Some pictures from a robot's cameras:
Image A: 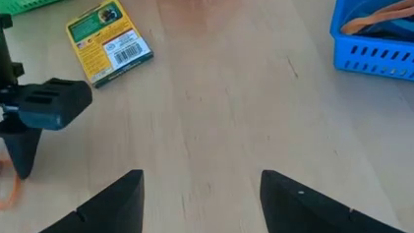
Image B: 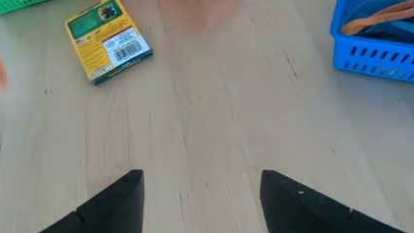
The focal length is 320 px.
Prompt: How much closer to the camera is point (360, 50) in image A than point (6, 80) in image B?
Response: 3.5 inches

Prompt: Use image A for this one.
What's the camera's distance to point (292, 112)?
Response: 11.4 inches

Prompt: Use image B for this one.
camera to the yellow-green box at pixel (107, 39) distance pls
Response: 13.6 inches

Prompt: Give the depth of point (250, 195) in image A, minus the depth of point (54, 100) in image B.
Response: -2.7 inches

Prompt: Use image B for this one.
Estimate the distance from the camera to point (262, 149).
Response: 10.9 inches

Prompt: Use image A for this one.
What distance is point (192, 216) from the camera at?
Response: 10.1 inches

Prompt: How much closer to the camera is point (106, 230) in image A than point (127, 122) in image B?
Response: 9.5 inches

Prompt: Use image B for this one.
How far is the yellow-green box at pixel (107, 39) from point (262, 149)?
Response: 8.1 inches

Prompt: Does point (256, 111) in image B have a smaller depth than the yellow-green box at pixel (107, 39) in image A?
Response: yes

